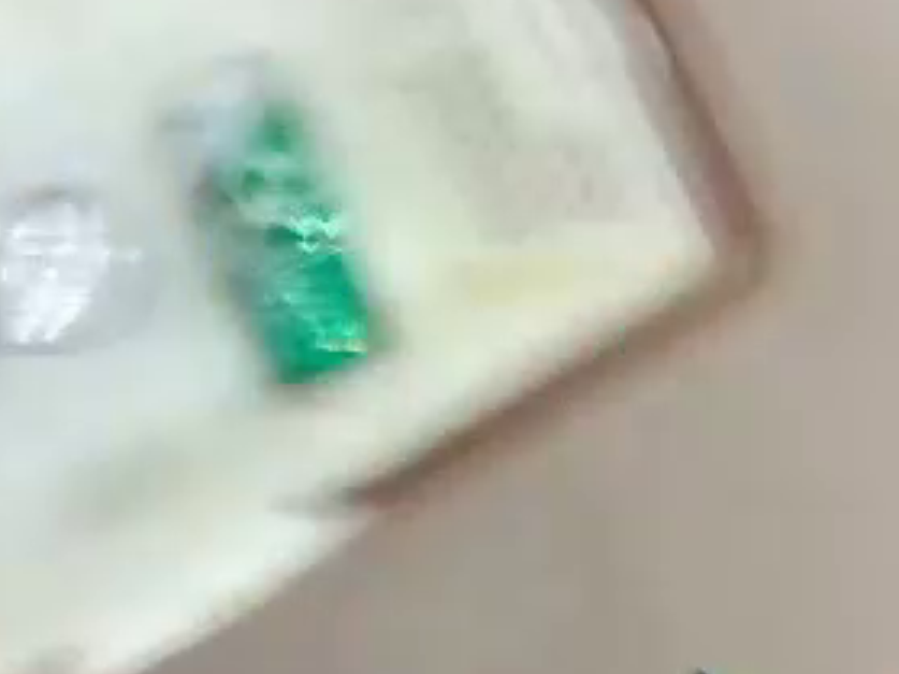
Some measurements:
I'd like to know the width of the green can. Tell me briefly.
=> Approximately 2.2 inches.
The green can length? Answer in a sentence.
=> That's around 5.1 inches.
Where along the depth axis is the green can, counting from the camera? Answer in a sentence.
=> That's 17.4 inches.
